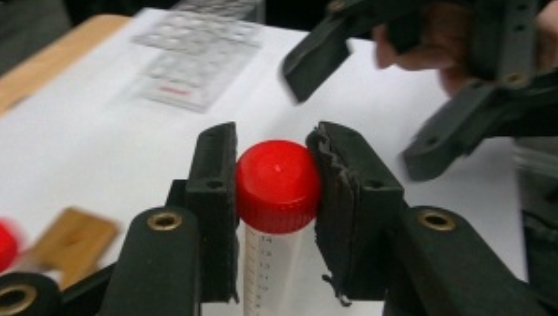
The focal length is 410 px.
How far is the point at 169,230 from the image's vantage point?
66 millimetres

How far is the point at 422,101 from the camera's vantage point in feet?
1.453

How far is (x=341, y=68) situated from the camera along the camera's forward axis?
0.489 m

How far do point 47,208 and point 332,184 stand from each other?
31.8cm

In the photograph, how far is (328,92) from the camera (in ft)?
1.486

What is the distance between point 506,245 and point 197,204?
30.5cm

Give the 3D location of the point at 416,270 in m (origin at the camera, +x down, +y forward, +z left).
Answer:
(0.017, 0.064, -0.021)

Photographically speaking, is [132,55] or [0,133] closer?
[0,133]

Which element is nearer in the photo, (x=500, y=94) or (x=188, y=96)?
(x=500, y=94)

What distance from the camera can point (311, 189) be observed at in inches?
3.53

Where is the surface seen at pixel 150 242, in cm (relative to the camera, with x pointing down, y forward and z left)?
(1.3, 6.3, 2.0)

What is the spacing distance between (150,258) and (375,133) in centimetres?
36.3

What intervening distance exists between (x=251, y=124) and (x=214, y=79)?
81 mm

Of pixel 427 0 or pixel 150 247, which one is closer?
pixel 150 247

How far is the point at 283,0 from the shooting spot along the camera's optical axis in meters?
0.982

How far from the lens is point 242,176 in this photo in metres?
0.091

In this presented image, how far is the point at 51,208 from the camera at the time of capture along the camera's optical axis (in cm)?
32.5

